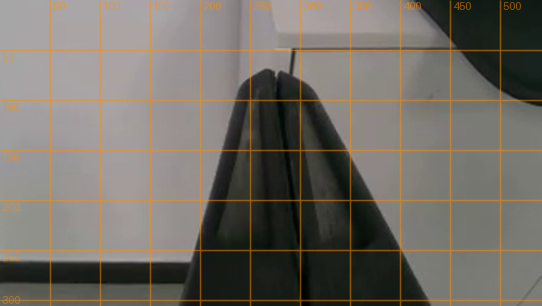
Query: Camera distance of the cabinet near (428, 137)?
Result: about 205 mm
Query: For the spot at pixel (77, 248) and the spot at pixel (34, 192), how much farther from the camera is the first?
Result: about 77 mm
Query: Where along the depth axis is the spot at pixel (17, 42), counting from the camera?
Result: about 339 mm
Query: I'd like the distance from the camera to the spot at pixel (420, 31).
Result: about 170 mm
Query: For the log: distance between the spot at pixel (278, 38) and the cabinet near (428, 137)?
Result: about 77 mm
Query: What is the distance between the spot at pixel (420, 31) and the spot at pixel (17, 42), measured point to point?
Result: about 280 mm
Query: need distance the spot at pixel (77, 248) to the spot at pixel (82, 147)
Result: about 165 mm
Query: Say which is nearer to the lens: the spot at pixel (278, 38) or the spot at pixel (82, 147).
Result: the spot at pixel (278, 38)
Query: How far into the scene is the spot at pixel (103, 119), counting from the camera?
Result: about 401 mm
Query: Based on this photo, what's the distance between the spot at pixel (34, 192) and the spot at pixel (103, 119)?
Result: about 124 mm
